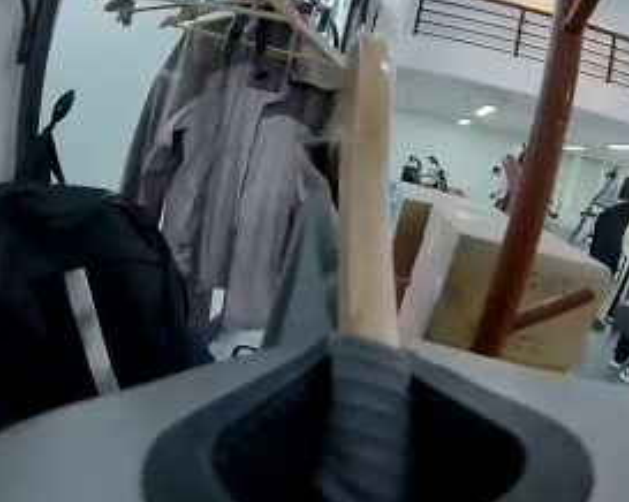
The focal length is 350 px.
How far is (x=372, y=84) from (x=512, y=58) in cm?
537.8

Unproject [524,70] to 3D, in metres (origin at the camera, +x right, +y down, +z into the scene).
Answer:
(2.971, -2.472, 3.912)

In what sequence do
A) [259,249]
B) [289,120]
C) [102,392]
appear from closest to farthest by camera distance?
1. [102,392]
2. [289,120]
3. [259,249]

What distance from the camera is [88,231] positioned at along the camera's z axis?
352mm

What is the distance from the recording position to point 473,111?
460.3cm

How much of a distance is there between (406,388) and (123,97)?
0.912 meters

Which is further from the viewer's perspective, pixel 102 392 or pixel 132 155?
pixel 132 155

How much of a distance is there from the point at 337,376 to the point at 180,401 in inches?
1.56

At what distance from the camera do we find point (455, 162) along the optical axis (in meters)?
4.893

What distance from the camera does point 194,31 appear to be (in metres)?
0.681

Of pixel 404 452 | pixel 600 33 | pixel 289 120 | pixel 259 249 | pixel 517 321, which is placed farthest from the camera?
pixel 600 33

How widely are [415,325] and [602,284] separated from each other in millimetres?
418

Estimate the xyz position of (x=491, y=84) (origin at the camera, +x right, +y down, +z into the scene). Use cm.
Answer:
(249.4, -228.6, 409.0)

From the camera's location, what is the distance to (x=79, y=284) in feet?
1.186

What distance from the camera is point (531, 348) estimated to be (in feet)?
2.202

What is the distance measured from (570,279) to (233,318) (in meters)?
0.807

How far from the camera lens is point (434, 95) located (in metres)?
4.604

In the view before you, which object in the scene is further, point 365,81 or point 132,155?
point 132,155

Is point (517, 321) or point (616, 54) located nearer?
point (517, 321)

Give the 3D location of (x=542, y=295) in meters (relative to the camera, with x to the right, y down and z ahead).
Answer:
(0.460, 0.110, 0.635)

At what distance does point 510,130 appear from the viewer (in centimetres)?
453.6

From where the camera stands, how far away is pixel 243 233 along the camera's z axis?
87.3 centimetres

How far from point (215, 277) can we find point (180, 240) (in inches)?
5.10
